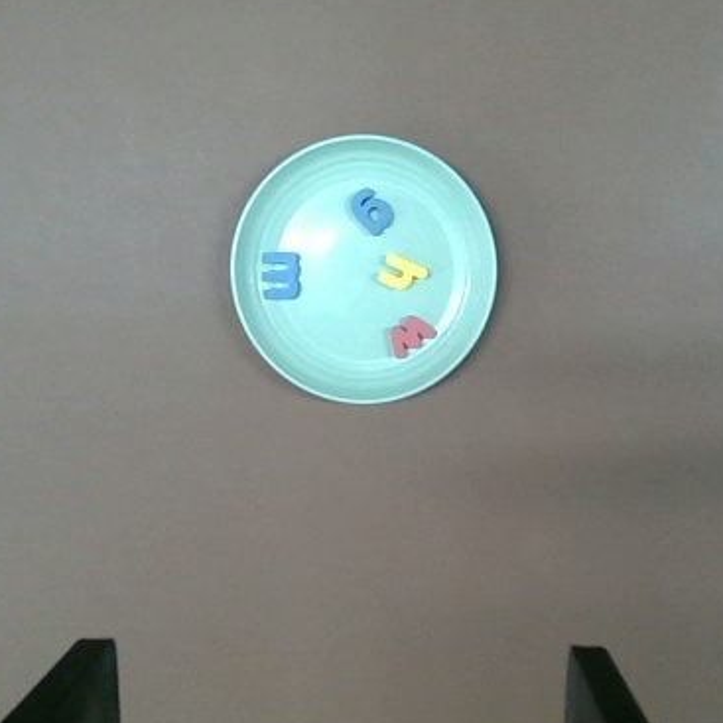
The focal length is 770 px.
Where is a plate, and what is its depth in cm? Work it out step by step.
Location: (361, 272)
Endpoints: (363, 134), (363, 402)
Size in the image = 402 - 134 = 268 px
True size: about 19.9 cm
Depth = focal length * true size / size in the image = 770 * 19.9 / 268 = 57.2 cm
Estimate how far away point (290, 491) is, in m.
0.62
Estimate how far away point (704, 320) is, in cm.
60.3
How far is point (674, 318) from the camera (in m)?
0.60
